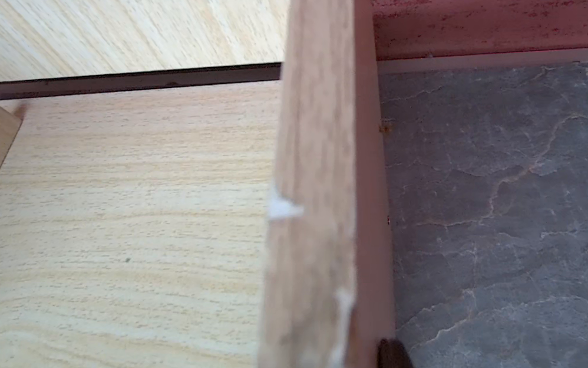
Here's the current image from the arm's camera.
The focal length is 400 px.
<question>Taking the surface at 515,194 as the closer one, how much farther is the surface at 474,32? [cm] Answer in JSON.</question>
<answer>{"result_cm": 6.4}</answer>
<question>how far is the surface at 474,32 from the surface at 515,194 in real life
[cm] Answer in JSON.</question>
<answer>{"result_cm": 20.1}</answer>
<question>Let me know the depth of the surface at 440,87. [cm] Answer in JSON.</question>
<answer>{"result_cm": 46.6}</answer>
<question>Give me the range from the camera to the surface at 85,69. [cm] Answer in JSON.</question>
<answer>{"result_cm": 18.9}</answer>
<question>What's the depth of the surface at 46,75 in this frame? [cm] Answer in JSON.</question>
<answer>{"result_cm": 19.6}</answer>
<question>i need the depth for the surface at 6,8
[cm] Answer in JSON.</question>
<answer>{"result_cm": 16.0}</answer>
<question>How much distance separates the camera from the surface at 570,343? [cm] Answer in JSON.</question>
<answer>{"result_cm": 34.1}</answer>
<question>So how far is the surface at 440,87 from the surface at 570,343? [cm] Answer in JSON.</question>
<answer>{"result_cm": 28.3}</answer>
